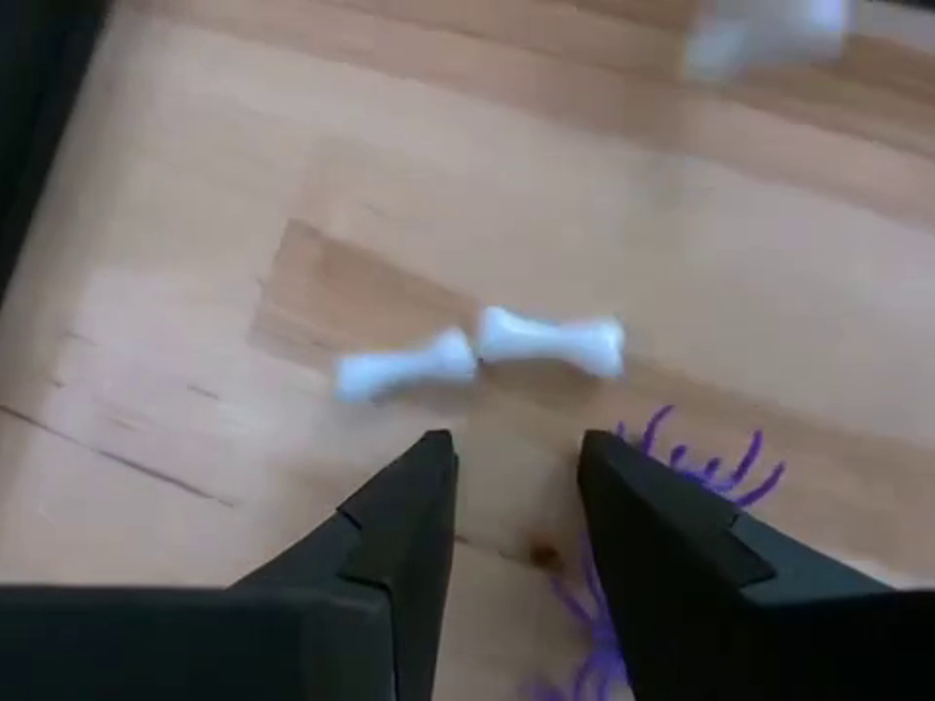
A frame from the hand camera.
- in-plane offset from the gripper's centerline to the white bone at pixel x=581, y=343: Right: 0.3 inches, then up: 0.8 inches
